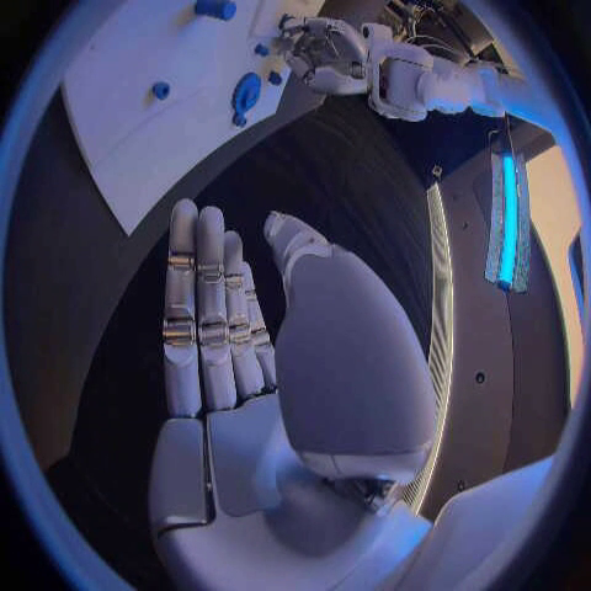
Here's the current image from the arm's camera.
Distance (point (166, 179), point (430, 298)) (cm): 181.1
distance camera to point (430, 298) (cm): 122.3
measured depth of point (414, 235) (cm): 128.7
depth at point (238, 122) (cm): 22.3
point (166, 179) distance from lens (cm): 17.8
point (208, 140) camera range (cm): 20.8
